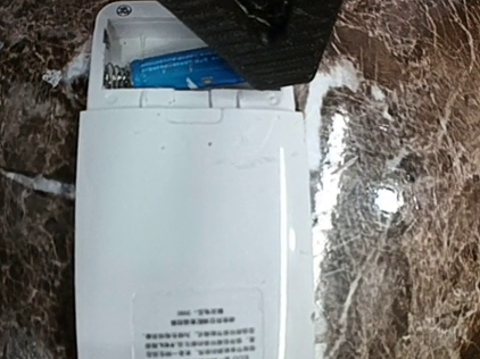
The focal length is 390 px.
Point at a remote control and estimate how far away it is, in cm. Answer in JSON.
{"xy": [188, 272], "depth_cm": 8.4}
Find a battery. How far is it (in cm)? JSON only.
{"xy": [182, 71], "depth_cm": 9.1}
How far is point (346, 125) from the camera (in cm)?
10.9
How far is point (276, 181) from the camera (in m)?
0.088
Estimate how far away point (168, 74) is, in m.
0.091
